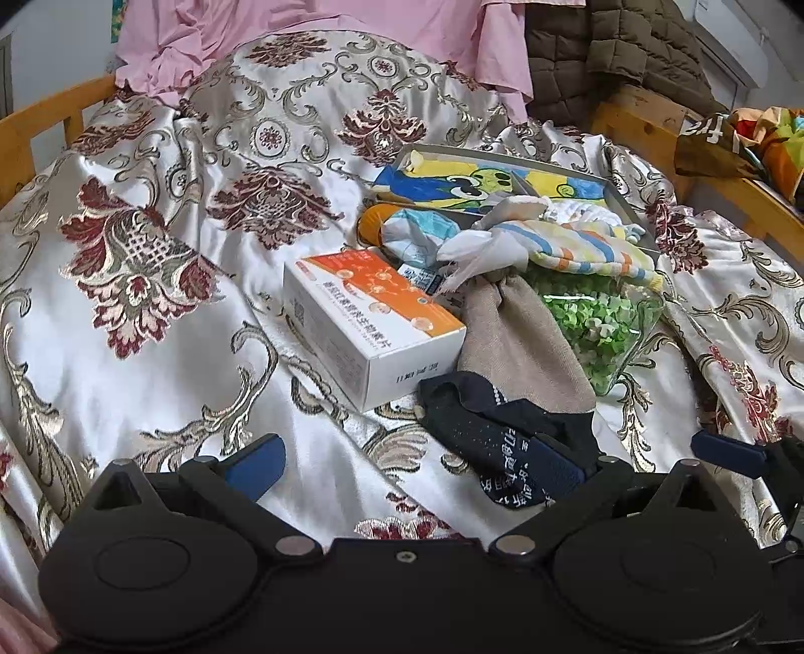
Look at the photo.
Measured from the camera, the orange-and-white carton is 22.3 cm away.
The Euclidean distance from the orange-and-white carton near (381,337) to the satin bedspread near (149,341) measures 14.7 cm.
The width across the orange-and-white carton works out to 8.4 cm.
